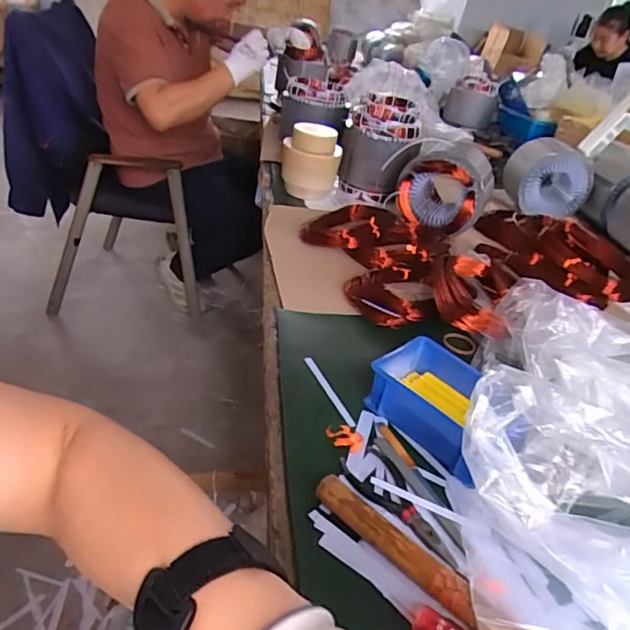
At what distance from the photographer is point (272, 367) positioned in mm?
605

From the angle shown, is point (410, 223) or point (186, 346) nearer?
point (410, 223)

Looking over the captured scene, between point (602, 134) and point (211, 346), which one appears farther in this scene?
point (211, 346)

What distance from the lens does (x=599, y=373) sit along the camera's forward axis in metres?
0.504

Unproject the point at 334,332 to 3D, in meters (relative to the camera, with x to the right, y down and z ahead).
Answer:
(0.026, 0.023, 0.689)

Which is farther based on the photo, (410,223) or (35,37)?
(35,37)

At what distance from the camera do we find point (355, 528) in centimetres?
42.0

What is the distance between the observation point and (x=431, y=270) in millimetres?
855

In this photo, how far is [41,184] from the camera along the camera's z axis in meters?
1.699

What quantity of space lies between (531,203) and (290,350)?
87.0 cm

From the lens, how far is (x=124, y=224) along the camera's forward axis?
2.299m

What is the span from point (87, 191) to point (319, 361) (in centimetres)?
143.5

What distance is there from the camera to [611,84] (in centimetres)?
192.4

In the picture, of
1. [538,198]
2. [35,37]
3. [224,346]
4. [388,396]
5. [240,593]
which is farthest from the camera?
[224,346]

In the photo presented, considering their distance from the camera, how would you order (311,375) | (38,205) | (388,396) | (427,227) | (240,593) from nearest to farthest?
(240,593) → (388,396) → (311,375) → (427,227) → (38,205)

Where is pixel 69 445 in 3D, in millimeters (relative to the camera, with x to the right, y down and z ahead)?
(-136, 72, 289)

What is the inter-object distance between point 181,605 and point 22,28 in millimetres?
1809

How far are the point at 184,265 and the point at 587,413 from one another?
1677mm

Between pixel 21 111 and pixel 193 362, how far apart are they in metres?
0.973

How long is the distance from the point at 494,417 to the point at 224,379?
1.423 meters

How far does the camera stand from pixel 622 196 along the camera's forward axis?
112.6cm

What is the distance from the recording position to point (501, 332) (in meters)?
0.676

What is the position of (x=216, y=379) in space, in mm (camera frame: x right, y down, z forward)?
(-336, 222, 1790)
